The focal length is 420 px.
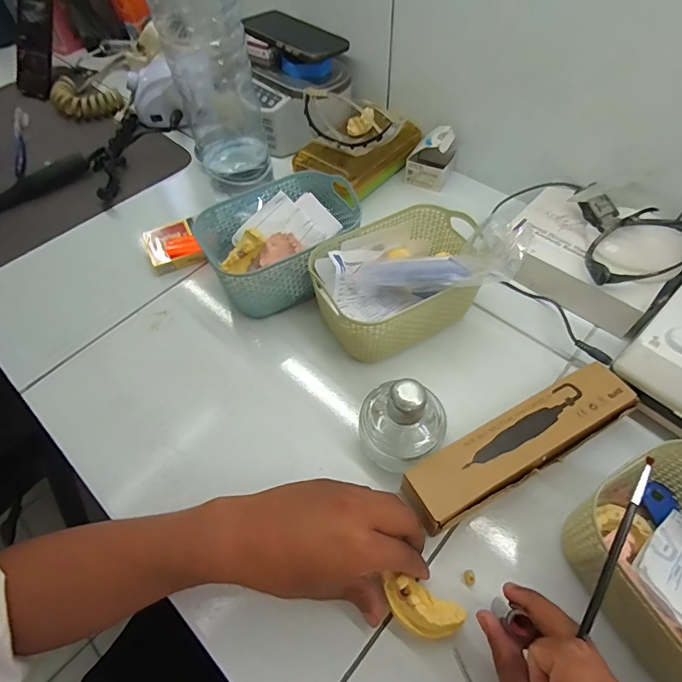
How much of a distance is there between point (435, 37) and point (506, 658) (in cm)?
90.1

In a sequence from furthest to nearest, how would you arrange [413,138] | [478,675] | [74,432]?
[413,138]
[74,432]
[478,675]

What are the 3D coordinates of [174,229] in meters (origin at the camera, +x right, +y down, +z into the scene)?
(-0.216, -0.144, 0.544)

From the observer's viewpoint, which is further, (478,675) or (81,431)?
(81,431)

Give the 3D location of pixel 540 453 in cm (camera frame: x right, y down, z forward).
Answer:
(16.2, 9.1, 34.3)

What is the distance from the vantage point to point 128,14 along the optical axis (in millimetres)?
805

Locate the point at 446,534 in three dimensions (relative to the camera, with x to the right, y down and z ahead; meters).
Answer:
(0.087, 0.160, 0.349)

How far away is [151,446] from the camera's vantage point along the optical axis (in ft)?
1.316

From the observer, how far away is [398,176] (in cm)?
60.8

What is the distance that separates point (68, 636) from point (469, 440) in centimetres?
33.2

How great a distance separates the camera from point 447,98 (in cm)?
73.8

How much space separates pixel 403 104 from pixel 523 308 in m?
0.432

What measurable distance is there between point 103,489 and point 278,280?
25.1 centimetres

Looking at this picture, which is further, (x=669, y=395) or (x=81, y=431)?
(x=81, y=431)

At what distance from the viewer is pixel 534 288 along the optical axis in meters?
0.481

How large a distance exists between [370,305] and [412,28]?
613mm

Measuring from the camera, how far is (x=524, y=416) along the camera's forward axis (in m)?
0.363

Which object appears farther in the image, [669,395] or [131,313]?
[131,313]

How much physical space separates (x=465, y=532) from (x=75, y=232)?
608mm

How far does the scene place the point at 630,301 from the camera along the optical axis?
42.3 centimetres

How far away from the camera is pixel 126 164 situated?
648 millimetres

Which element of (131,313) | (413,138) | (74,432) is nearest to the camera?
(74,432)

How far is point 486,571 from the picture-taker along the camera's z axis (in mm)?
332
